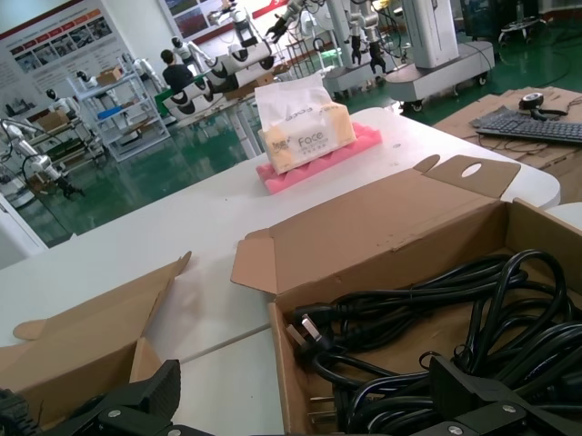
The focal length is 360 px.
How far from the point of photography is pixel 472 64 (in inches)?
81.04

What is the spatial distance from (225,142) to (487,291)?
420.1 cm

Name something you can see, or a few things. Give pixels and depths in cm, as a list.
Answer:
- plug [314, 343]: 29.5 cm

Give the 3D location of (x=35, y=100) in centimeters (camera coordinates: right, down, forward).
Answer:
(-412.9, -192.1, 566.6)

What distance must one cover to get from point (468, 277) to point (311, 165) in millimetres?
383

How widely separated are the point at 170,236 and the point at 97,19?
20.771 ft

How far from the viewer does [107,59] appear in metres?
5.599

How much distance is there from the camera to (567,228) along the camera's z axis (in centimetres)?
26.5

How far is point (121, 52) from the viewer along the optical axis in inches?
220.00

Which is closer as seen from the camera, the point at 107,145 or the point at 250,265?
the point at 250,265

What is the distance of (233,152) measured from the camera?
3789 millimetres

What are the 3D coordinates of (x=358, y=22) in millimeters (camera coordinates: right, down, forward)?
(394, -1177, 2106)

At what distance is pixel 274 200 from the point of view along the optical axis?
629 millimetres

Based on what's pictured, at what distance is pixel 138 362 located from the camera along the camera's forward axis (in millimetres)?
329

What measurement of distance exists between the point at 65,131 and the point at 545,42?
21.014 ft

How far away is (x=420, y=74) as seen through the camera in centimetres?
212.6

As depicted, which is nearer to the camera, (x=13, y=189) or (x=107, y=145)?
(x=13, y=189)

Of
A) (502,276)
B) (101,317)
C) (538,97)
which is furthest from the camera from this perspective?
(538,97)
